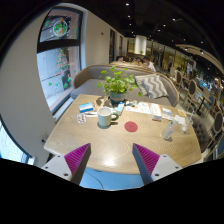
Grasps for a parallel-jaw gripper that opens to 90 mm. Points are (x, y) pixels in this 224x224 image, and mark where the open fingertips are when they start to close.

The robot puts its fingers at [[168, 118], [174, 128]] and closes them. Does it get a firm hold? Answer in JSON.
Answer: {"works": false, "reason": "slips"}

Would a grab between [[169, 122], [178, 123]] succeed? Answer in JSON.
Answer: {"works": true}

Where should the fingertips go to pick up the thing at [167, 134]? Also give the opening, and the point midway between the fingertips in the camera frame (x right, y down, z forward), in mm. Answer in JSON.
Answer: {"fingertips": [[171, 119], [177, 127]], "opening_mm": 70, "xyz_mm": [362, 67, 410]}

